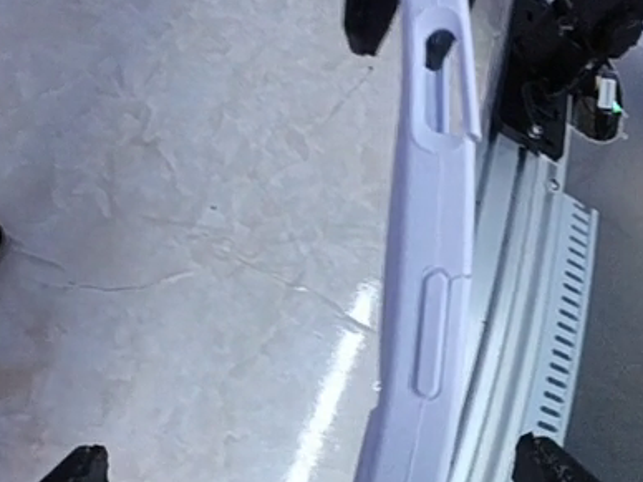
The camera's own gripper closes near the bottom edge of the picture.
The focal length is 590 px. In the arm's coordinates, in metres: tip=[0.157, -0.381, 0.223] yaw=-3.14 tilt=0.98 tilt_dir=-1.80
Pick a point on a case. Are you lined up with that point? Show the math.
Case: pixel (428, 219)
Spot straight below the gripper: (312, 475)
Offset right in the image ≈ 0.008 m
Offset up in the image ≈ 0.037 m
Image right, in the arm's axes = (cos(yaw), sin(yaw)) = (cos(-3.14), sin(-3.14)) = (-1.000, -0.002)
Image up, in the arm's axes = (-sin(yaw), cos(yaw)) = (0.002, -1.000)
Move = offset right × image right + offset up × image up = 0.008 × (-1.000, -0.002) + 0.037 × (0.002, -1.000) = (-0.008, -0.037) m
Goal = tip + move = (0.157, -0.381) + (-0.008, -0.037) = (0.149, -0.418) m
Distance to move = √((-0.008)² + (-0.037)²) = 0.038 m
Lined up (within 0.02 m)? 0.038 ≥ 0.02, so no
